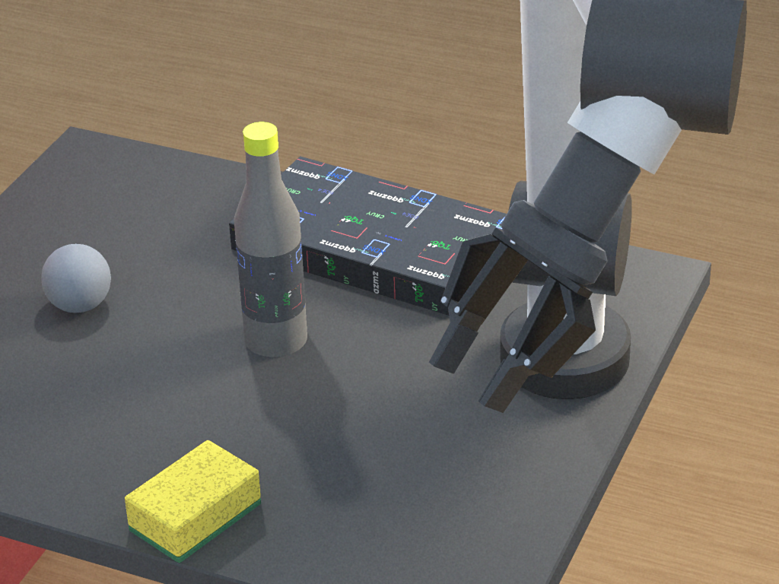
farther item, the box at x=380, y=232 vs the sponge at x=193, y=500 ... box
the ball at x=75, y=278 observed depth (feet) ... 6.4
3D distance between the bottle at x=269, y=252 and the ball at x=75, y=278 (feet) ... 0.7
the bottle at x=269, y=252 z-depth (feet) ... 6.1
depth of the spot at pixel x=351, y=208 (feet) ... 6.8
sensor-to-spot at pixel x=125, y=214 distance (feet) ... 7.0
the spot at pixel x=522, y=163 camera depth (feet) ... 11.3
